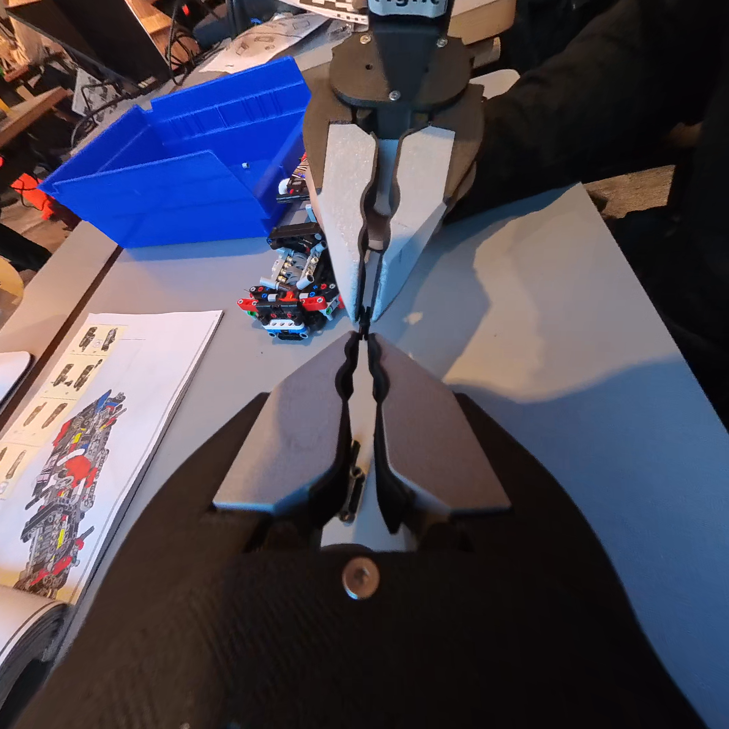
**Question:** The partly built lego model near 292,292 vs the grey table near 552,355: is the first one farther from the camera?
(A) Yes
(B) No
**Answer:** A

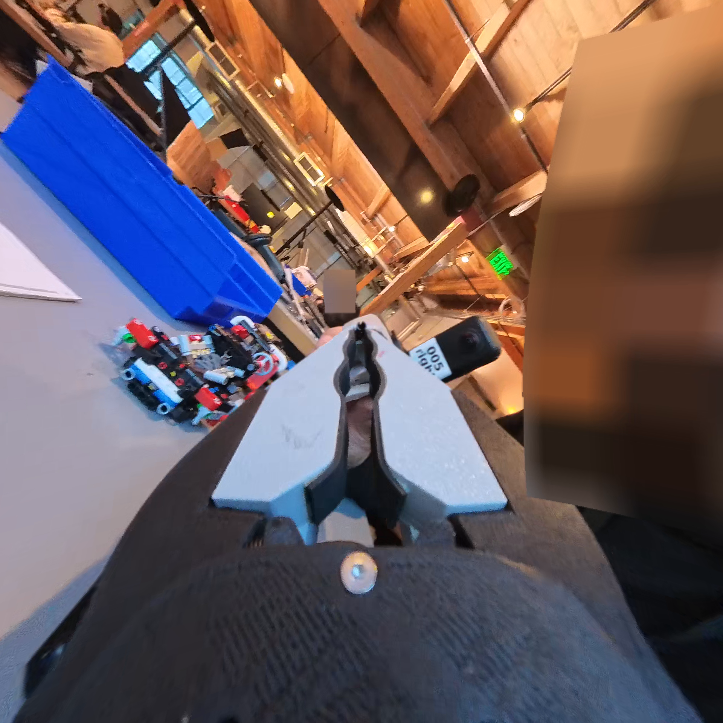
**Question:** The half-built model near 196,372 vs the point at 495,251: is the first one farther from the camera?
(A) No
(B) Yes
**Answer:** A

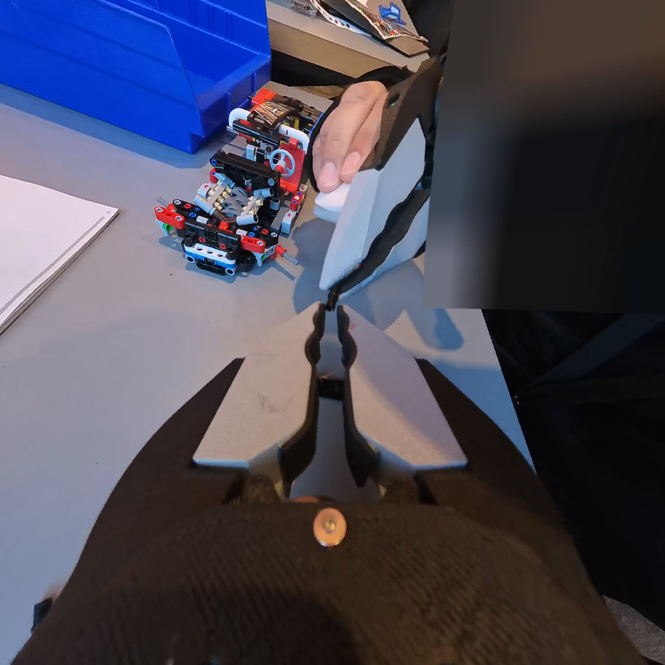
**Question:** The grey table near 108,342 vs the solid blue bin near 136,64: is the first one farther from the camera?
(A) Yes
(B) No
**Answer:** B

